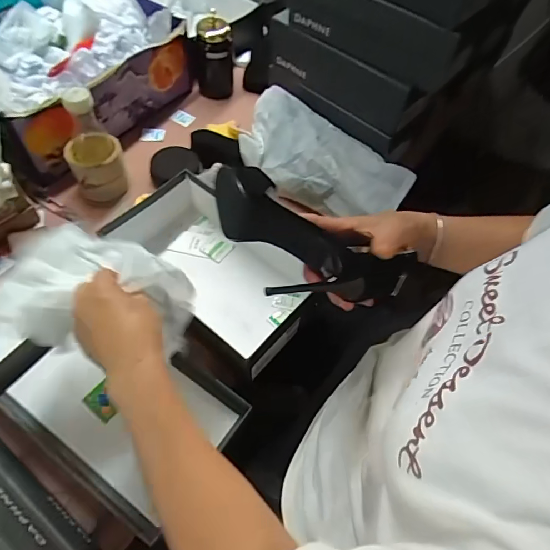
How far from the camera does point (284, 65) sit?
80.0 centimetres

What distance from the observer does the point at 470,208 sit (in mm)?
1340

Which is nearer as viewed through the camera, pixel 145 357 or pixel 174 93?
pixel 145 357

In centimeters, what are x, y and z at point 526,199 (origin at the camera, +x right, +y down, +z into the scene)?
(81.2, -24.3, 134.3)

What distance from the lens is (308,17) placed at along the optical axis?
70.7 cm

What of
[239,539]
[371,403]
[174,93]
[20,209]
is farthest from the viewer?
[174,93]

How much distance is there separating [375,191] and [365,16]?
0.859ft

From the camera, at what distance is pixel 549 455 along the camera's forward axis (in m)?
0.193

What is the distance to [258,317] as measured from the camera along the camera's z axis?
2.103 feet

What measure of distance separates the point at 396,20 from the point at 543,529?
0.650 metres

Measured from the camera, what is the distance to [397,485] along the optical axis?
0.274 meters

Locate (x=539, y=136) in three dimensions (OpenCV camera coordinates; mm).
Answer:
(792, -413, 1244)

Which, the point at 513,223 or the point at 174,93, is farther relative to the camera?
the point at 174,93

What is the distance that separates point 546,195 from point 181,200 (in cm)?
123.4

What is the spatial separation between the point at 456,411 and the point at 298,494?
0.999ft

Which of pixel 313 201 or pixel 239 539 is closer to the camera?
pixel 239 539

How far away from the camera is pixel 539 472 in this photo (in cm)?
19.3

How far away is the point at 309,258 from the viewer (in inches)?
16.54

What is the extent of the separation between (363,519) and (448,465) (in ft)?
0.590

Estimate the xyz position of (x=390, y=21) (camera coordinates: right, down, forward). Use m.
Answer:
(0.171, -0.376, 0.617)

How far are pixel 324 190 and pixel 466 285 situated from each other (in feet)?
1.327

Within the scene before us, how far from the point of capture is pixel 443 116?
3.564 ft

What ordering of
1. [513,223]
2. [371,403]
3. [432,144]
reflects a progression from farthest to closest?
[432,144] → [513,223] → [371,403]
